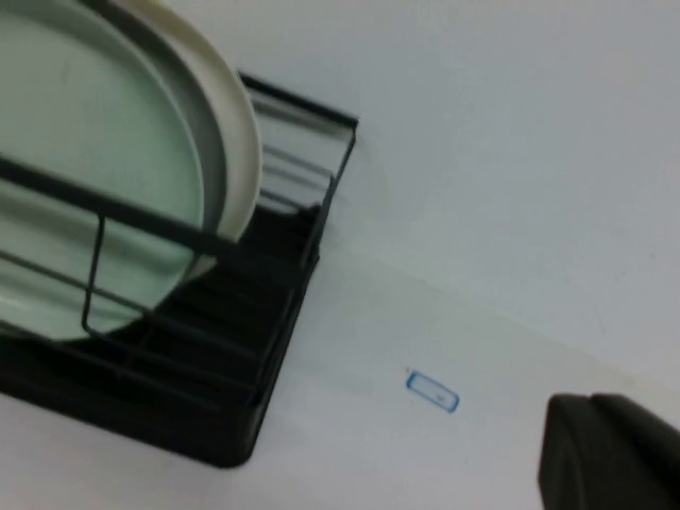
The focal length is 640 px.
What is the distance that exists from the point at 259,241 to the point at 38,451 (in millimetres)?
254

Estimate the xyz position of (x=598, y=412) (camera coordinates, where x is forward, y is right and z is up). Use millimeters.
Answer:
(106, 42, -23)

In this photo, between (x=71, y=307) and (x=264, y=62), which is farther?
(x=264, y=62)

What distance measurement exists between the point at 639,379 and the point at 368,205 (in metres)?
0.299

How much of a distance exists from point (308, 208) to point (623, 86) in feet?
0.888

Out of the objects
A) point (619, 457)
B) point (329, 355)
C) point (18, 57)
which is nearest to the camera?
point (619, 457)

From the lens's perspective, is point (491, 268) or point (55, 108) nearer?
point (55, 108)

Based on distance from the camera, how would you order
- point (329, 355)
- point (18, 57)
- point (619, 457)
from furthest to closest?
point (329, 355), point (18, 57), point (619, 457)

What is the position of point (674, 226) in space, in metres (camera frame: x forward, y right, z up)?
(0.548, 0.283, 0.035)

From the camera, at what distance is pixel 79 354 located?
320 mm

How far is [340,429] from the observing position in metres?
0.394

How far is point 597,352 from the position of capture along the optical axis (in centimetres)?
60.8

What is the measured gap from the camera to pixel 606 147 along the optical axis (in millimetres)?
529

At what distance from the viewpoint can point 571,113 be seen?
521 mm

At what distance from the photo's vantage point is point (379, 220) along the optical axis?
0.580m

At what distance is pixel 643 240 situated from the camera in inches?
21.92

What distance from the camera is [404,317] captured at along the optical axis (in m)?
0.531

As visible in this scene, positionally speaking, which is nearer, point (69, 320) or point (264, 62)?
point (69, 320)

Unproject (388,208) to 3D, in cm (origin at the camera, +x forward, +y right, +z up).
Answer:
(57.5, 4.5, 5.4)

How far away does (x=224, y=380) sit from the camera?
34.1 cm

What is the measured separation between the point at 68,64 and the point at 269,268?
146 millimetres

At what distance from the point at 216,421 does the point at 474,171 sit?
0.330 m

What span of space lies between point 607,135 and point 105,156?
0.391m
